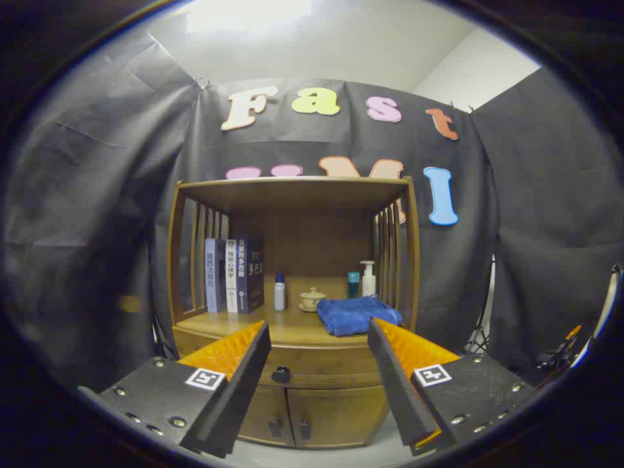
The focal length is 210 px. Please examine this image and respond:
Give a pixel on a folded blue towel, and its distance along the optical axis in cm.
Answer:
[356, 314], 42.6 cm

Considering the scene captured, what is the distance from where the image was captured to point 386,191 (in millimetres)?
484

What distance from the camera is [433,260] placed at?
771mm

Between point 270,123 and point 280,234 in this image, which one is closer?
point 280,234

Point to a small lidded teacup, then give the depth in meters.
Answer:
(311, 299), 0.606 meters

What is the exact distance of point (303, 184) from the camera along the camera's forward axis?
467mm

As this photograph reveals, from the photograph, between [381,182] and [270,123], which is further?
[270,123]

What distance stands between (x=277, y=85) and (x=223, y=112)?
34.4cm

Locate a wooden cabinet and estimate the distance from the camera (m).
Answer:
(289, 195), 0.536 m

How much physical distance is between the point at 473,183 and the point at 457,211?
23.3 cm

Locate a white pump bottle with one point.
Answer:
(368,278)

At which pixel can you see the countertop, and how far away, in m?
[283,328], 0.463 m

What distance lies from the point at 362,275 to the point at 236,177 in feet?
2.186

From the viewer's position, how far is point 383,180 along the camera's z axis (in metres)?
0.433

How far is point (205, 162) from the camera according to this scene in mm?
818

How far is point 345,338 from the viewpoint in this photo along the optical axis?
393mm

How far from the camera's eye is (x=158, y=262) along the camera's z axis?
67.6cm

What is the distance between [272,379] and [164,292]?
0.603 m

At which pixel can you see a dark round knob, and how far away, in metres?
(281, 374), 0.325 metres

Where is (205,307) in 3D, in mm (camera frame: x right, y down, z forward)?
(-321, 249, 546)

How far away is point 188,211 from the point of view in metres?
0.759

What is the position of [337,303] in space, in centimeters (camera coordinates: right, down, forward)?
(6.2, 20.3, 51.0)

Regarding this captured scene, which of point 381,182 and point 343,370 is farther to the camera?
point 381,182
